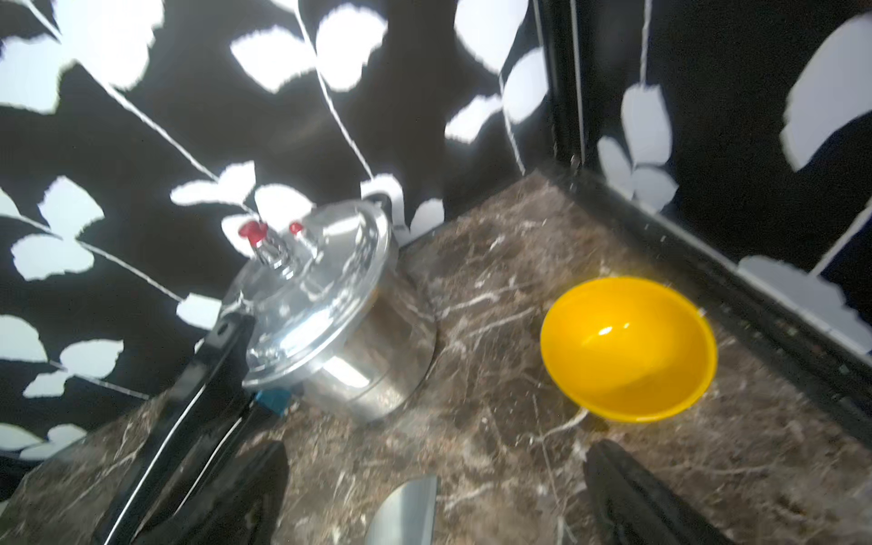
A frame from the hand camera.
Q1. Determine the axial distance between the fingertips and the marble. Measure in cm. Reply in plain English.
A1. It's 7.3 centimetres.

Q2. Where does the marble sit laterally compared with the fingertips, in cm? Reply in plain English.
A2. Around 21.5 centimetres right.

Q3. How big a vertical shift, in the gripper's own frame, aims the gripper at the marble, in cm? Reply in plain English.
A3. About 10.3 centimetres down.

